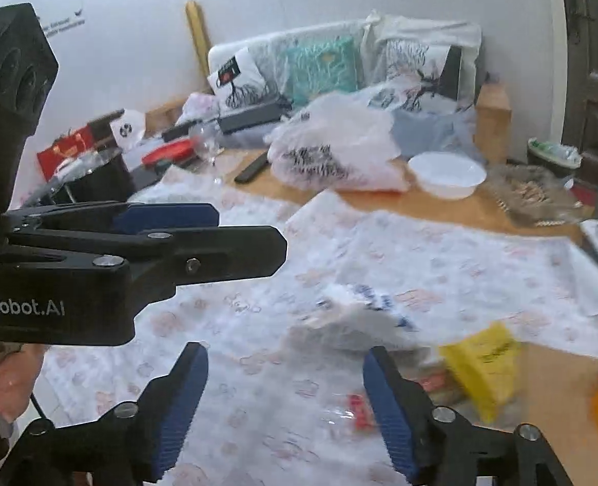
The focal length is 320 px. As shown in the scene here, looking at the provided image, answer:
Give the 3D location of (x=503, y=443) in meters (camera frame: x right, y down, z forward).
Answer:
(0.060, 0.054, 0.062)

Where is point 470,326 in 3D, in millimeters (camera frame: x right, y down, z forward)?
(180, 82, 287)

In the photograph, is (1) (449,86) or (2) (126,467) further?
(1) (449,86)

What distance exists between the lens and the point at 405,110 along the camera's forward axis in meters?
1.354

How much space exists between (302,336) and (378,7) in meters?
1.767

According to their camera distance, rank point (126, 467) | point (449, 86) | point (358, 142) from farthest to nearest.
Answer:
1. point (449, 86)
2. point (358, 142)
3. point (126, 467)

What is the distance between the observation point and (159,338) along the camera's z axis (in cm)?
32.7

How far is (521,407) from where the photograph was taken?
0.653 feet

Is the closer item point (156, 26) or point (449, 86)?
point (449, 86)

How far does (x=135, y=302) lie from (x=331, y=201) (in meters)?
0.415

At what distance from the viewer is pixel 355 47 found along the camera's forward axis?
1.409 m

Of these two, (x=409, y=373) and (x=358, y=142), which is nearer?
(x=409, y=373)

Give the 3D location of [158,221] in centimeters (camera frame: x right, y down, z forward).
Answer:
(-7.7, -1.3, 16.2)

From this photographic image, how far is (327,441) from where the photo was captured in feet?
0.716

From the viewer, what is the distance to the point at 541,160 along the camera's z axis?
3.319ft

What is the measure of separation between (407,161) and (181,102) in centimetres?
188.3

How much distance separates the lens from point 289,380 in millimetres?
271

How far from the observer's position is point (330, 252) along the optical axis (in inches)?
16.48

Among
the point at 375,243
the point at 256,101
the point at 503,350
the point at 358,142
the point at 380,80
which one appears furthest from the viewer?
the point at 256,101

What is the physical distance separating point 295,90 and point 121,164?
1.306 m

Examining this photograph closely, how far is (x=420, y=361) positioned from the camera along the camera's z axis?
26.5 cm

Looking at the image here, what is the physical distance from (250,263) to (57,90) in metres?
2.012

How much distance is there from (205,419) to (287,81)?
1.839 metres
